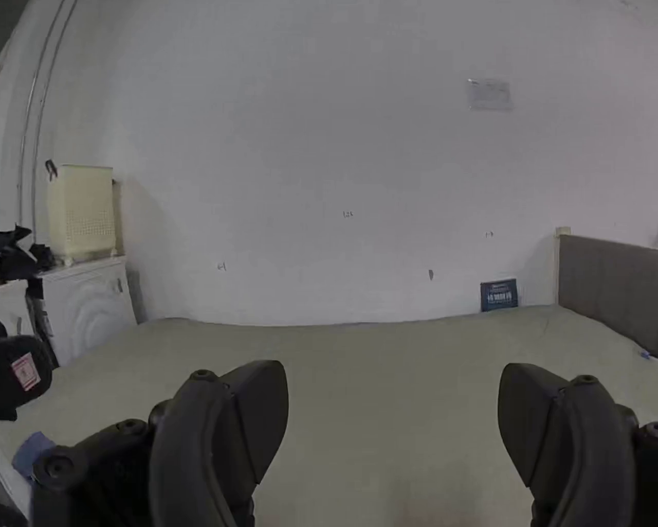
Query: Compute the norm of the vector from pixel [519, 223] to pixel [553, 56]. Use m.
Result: I get 0.907 m.
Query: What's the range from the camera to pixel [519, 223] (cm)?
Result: It's 106.8 cm away.
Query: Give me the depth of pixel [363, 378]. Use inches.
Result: The camera is 31.1 in from pixel [363, 378].
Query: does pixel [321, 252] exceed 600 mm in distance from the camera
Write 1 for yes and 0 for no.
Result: 1
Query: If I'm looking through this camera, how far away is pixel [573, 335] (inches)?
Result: Maybe 26.9 in.
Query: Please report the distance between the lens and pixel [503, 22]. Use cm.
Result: Looks like 91.0 cm.
